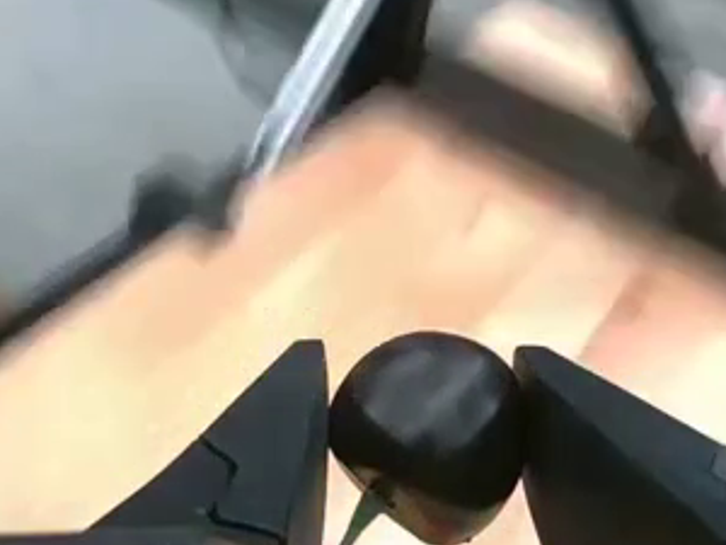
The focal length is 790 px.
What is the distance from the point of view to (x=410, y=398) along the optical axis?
0.096 metres

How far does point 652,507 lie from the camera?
0.073m

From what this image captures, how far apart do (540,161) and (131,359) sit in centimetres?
28.0

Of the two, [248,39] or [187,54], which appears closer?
[248,39]

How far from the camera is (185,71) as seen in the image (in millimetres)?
1987

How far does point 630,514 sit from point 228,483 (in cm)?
3.9

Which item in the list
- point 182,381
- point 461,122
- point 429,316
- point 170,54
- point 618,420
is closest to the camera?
point 618,420

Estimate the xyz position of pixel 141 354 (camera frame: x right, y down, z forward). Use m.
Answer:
(-0.102, 0.038, 0.361)

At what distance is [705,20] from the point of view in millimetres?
741

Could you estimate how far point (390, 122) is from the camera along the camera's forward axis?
0.520m

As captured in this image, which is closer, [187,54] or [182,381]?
[182,381]

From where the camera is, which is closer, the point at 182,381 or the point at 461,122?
the point at 182,381

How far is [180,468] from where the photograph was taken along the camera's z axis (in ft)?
0.229

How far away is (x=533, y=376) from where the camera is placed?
100mm

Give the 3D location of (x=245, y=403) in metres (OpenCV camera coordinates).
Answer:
(-0.013, 0.014, 0.085)

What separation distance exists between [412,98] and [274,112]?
4.39 inches

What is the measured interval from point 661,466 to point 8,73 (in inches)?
82.58

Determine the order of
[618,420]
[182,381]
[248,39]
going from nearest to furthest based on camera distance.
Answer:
[618,420]
[182,381]
[248,39]

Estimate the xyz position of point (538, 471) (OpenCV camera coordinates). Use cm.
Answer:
(2.2, 2.5, 9.9)

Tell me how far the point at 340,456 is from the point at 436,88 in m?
0.457

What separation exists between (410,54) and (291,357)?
45.0cm

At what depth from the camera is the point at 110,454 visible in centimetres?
32.4

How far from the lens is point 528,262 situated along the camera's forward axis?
17.41 inches
